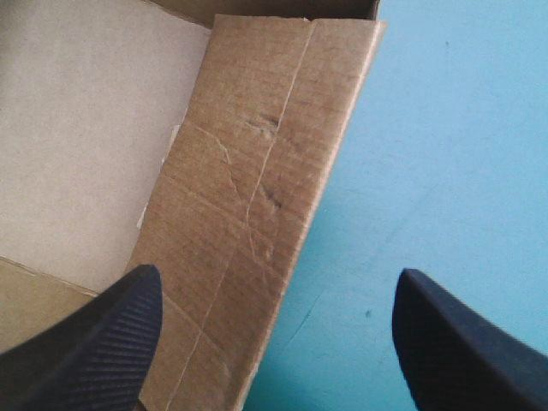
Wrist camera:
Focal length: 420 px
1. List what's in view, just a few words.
open cardboard box, table surface, two dark gripper fingers
2. what is distance between the point at <83, 388> and the point at <258, 171>
I need it in centimetres. Format: JSON
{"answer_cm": 10.9}
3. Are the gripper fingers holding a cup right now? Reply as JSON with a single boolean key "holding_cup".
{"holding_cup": false}
4. Is it the case that the point at <258, 171> is closer to the camera than the point at <51, 196>? Format: JSON
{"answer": true}
5. distance camera the point at <283, 268>
I need it in centimetres. Format: JSON
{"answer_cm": 15.2}
6. quick q: the point at <83, 388> farther from cam than the point at <74, 218>? Format: JSON
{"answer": false}
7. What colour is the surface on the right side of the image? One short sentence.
The surface is blue.
